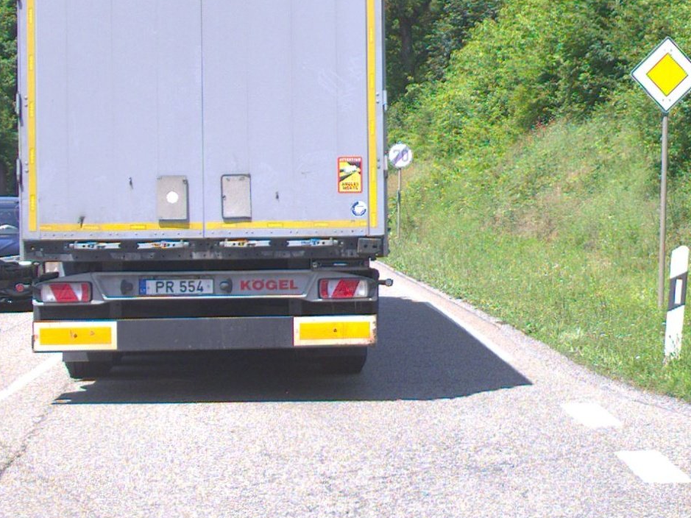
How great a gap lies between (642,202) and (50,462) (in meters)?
29.0

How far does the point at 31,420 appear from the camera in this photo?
17.1 meters

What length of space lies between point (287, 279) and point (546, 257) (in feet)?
70.3

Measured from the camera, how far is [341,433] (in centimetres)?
1606

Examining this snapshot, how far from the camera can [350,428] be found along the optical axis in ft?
54.5

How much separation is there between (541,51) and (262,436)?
50167mm

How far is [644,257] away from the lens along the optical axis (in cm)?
3890

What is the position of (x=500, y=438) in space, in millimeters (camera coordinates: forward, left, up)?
(15934, -983, -1131)

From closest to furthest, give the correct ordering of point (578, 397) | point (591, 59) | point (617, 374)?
point (578, 397), point (617, 374), point (591, 59)

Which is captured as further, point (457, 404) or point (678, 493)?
point (457, 404)

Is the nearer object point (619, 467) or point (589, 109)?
point (619, 467)

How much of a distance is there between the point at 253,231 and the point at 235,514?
500 centimetres

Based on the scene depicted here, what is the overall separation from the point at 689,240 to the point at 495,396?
20.0 meters

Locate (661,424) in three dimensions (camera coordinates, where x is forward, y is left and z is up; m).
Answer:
(16.49, -2.07, -1.08)

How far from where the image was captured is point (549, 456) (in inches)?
583

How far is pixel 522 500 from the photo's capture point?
12592 millimetres

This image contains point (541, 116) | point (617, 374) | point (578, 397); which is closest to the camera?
point (578, 397)

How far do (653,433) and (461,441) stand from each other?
4.22 feet

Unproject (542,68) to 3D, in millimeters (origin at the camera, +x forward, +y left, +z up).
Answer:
(62536, -4907, 4726)

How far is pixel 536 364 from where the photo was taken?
71.3ft

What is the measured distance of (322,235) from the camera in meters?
17.0

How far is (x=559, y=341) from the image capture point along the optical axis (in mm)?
23797
